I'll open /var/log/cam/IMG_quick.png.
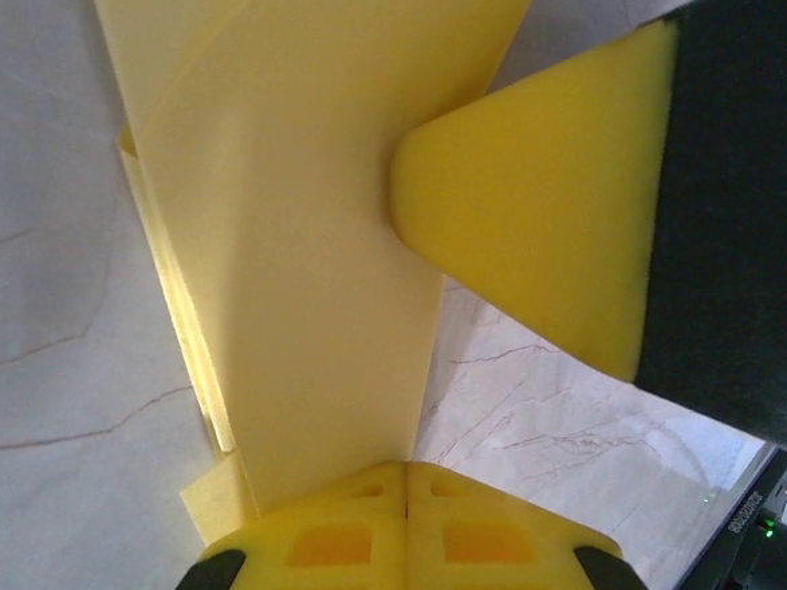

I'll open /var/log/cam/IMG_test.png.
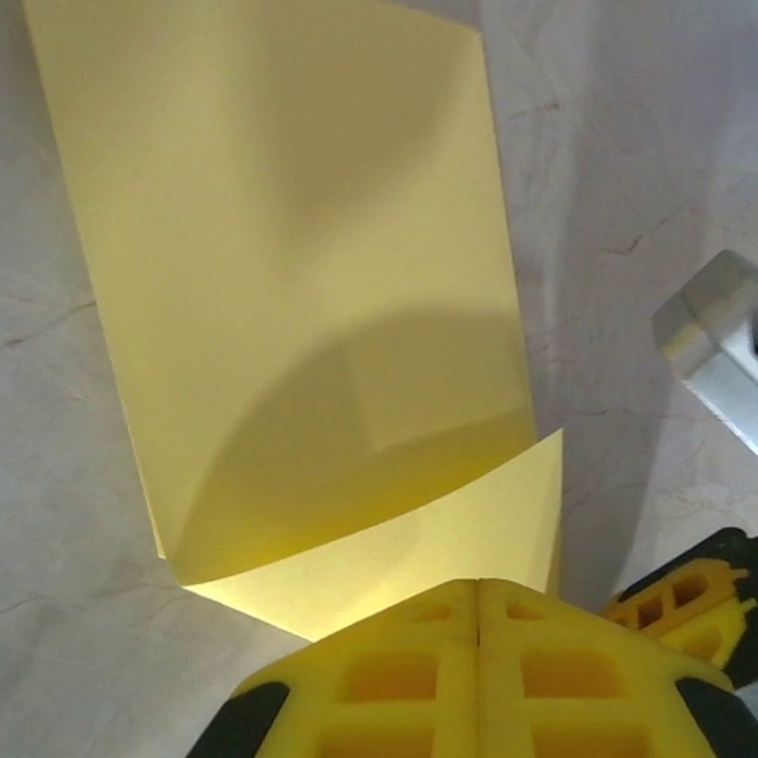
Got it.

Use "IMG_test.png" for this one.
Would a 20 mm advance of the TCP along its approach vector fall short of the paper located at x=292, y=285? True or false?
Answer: true
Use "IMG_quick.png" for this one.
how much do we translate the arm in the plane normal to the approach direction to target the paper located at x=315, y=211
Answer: left: 12 mm; up: 52 mm
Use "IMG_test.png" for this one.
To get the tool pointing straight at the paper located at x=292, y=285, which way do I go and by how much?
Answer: left: 35 mm; up: 37 mm
